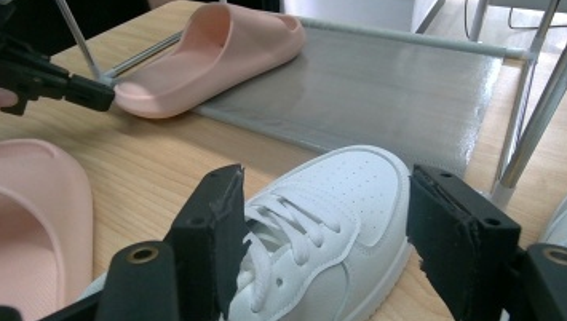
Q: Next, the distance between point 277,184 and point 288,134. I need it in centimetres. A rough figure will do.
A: 13 centimetres
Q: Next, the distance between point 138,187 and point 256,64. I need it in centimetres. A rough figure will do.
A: 20 centimetres
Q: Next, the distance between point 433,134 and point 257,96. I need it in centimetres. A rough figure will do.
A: 19 centimetres
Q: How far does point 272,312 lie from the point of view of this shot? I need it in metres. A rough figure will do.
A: 0.13 metres
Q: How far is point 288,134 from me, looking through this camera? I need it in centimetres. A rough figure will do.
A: 34 centimetres
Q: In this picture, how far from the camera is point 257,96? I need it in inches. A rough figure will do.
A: 16 inches
